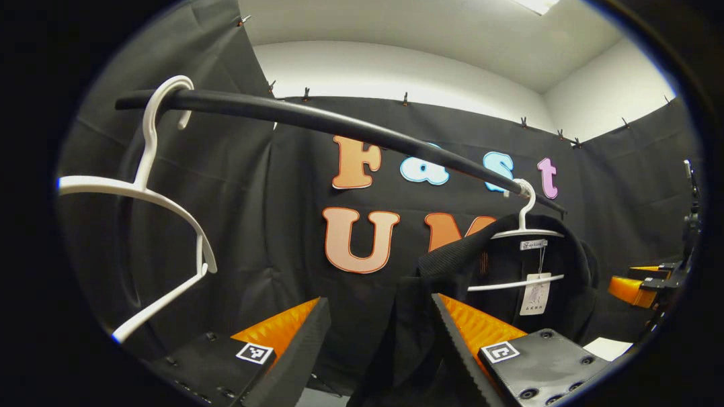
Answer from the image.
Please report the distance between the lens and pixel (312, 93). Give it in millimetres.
1269 mm.
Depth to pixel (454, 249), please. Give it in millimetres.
289 mm.
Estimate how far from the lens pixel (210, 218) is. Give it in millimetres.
571 mm.
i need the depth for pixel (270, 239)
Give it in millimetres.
895 mm.
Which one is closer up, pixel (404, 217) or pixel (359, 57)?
Pixel (404, 217).
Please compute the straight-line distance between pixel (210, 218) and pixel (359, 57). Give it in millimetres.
2295 mm.
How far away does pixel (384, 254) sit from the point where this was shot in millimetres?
842 mm.
